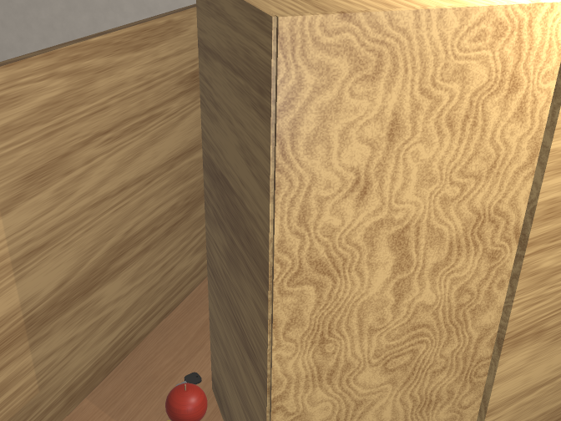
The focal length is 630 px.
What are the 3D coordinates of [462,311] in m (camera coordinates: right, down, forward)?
(0.210, 0.117, 0.724)

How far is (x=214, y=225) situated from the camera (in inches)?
32.46

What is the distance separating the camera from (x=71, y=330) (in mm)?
1174

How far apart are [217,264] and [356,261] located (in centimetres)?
26.2

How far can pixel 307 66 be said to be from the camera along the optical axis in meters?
0.520

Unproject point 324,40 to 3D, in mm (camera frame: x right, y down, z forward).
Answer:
(36, -139, 515)

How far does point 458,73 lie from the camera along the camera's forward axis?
57.4cm

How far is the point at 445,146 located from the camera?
1.991ft

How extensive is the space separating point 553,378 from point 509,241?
0.293 m

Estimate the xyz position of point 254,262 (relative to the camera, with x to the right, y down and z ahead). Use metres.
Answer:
(-0.028, 0.055, 0.656)

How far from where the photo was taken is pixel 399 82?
55.7 centimetres

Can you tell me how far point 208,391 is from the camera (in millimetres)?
1021

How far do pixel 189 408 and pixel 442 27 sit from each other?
25.61 inches

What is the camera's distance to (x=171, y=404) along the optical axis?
36.60 inches

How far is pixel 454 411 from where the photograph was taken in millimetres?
805
